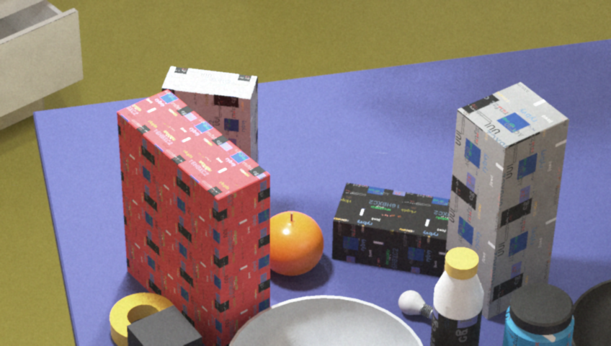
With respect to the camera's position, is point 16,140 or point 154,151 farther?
point 16,140

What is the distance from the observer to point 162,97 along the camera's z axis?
69.31 inches

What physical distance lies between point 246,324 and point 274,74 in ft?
5.592

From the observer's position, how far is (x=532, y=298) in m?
1.687

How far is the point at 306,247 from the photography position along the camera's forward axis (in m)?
1.834

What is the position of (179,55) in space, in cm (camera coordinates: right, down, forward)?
(-23.7, -21.9, 345.5)

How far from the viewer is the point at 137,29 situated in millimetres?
3518

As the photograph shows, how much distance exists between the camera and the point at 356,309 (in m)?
1.769

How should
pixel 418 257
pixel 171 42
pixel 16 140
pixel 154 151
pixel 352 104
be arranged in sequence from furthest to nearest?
pixel 171 42, pixel 16 140, pixel 352 104, pixel 418 257, pixel 154 151

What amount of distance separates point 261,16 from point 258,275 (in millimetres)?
1862

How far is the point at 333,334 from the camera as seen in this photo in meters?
1.776

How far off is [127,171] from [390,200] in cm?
28.0

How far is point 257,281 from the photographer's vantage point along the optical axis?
1.745m

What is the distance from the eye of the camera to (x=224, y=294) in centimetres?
172.3

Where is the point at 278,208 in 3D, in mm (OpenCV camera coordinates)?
(-29, 38, 1951)

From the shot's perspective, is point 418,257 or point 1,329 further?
point 1,329

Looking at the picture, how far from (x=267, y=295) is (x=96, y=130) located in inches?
15.07
